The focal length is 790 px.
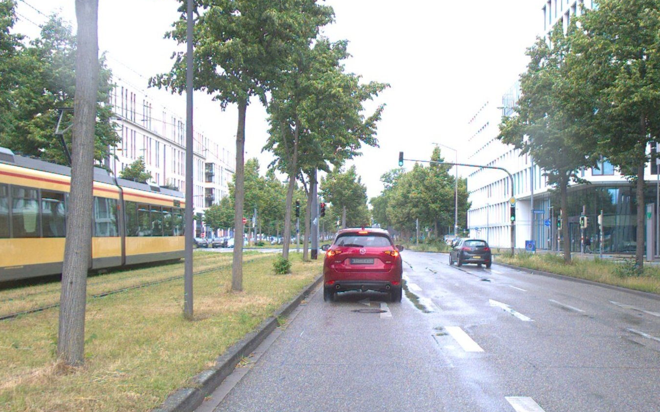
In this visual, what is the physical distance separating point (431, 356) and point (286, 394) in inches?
108

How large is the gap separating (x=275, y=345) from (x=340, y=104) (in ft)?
51.7

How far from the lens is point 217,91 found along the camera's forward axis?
15317 mm

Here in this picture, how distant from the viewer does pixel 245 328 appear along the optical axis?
36.9ft

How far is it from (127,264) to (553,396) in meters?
23.8

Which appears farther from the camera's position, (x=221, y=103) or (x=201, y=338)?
(x=221, y=103)

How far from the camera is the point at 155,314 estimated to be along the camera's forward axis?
534 inches

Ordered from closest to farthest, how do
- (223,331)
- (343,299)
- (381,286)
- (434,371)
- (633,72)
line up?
(434,371) → (223,331) → (381,286) → (343,299) → (633,72)

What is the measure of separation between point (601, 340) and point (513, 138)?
25.1m

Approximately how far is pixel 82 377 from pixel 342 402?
2375 millimetres

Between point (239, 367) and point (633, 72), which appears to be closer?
point (239, 367)

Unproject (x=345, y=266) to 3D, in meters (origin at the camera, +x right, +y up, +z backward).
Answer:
(0.34, -1.28, -17.36)

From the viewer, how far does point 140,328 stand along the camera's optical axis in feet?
37.8

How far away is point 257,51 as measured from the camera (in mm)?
15267

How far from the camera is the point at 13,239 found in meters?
20.0

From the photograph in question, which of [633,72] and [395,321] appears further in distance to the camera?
[633,72]

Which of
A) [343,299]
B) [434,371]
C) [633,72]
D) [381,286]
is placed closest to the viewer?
[434,371]

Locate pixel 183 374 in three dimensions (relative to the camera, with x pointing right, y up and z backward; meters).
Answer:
(-1.38, -1.52, -7.50)

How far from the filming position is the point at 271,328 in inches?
484

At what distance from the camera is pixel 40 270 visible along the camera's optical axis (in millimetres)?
21479

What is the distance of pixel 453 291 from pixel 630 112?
438 inches

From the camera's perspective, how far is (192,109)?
42.0ft

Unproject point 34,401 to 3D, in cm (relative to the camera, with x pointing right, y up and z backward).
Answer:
(-235, -149, -642)
